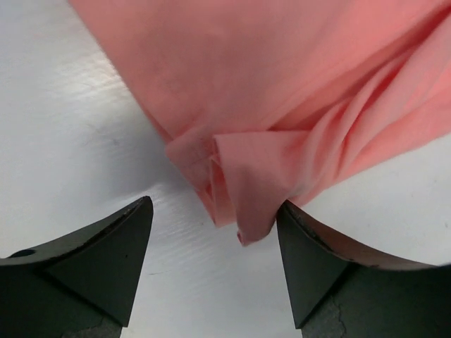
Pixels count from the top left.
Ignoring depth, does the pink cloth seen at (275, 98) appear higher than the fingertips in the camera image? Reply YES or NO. YES.
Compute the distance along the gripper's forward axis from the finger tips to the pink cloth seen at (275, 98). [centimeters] 5.5 cm more.
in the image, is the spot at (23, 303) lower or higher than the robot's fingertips In the image, the spot at (23, 303) appears lower than the robot's fingertips.
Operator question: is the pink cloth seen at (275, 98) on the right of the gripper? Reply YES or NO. YES
